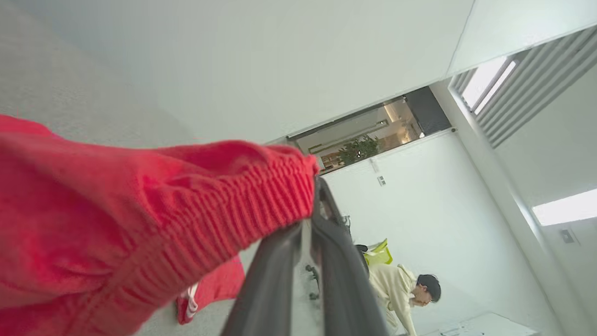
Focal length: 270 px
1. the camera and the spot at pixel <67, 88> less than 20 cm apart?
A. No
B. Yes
A. No
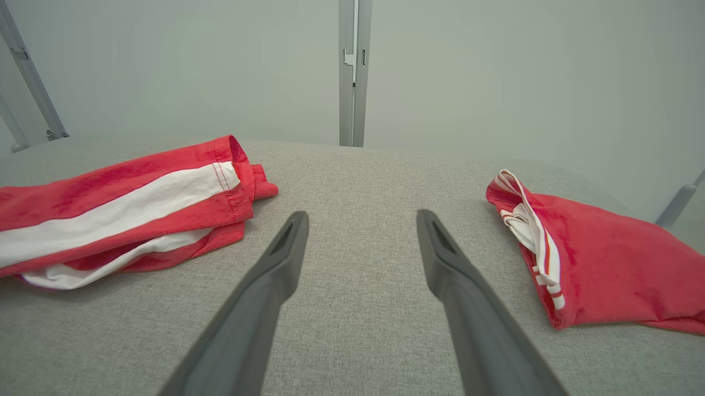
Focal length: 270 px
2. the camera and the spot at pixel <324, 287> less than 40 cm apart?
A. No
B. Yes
B. Yes
